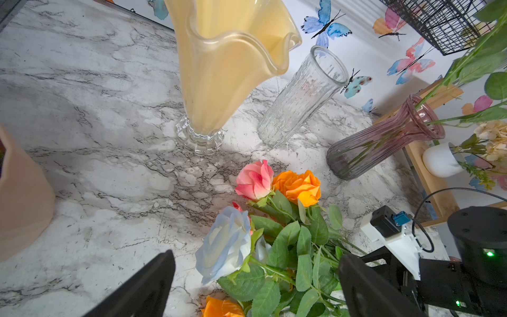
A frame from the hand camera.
Which side of the yellow ruffled vase at (236, 37), left or right in the image, would need padding to protect it from a sideways knock against the purple vase at (356, 153)?

Right.

If you average the pixel positions of the purple vase at (356, 153) and the pink rose at (254, 180), is the result to the left or right of the purple vase at (356, 153)?

Left.

If depth keying removed only the more distant of the yellow ruffled vase at (236, 37) and the pink rose at (254, 180), would the pink rose at (254, 180) disappear from the picture?

Yes.

With y measured upward from the image's bottom edge, which of the orange rose at (300, 187) or the pale blue-white rose at (226, 248) comes first when sorting by y ascending?

The pale blue-white rose.

If paint floods the photo upward from the bottom, does the purple vase at (356, 153) stay clear of it longer than the pale blue-white rose at (226, 248)?

Yes.

From the camera's view, which side of the orange rose at (300, 187), right or left, is nearer to the gripper?

Left.

